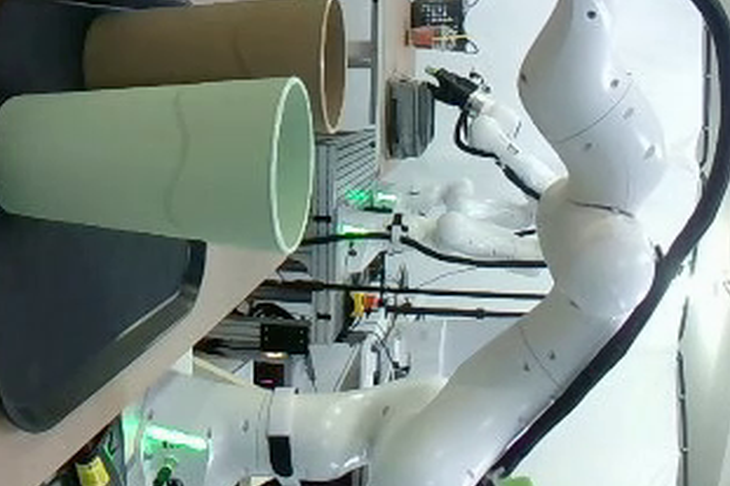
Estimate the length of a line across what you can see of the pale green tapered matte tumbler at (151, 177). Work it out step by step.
Physical span ≈ 6.8 cm
Endpoints: (151, 88), (151, 233)
Apparent span = 233 − 88 = 145 px
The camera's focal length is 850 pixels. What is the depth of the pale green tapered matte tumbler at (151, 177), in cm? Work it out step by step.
Depth = focal length × physical span ÷ apparent span = 850 × 6.8 ÷ 145 = 39.9 cm
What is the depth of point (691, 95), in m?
3.174
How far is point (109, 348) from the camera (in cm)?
59.3
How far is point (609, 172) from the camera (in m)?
0.707
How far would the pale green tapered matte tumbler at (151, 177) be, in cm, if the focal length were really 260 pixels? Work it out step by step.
Depth = focal length × physical span ÷ apparent span = 260 × 6.8 ÷ 145 = 12.2 cm
